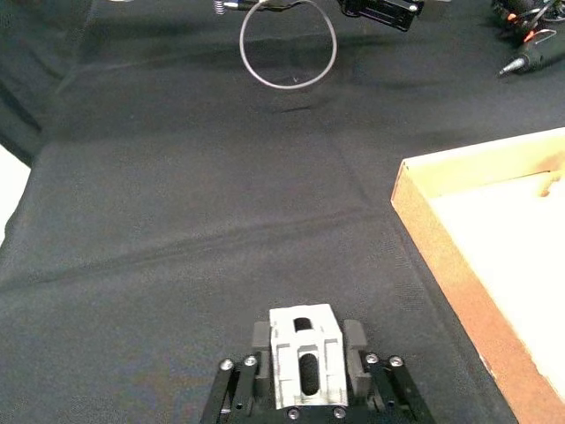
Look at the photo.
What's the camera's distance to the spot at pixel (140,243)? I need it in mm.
234
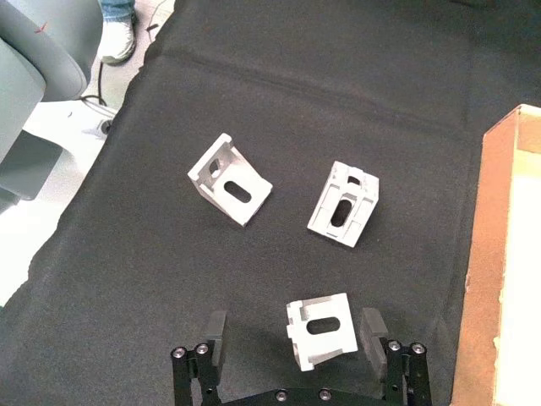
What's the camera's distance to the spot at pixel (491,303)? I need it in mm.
192
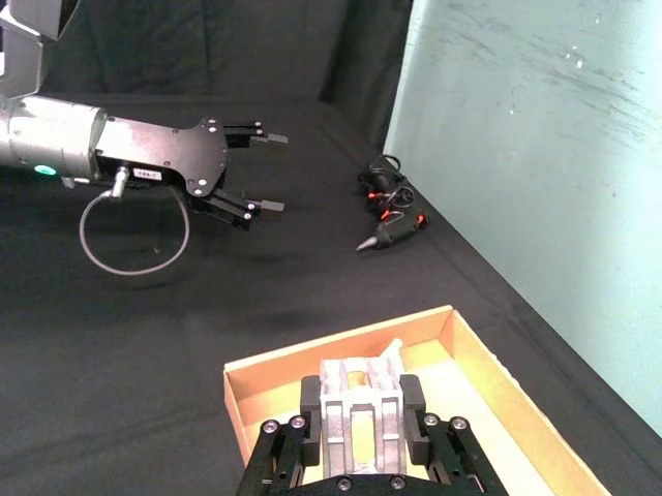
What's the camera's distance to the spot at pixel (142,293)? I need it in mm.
357
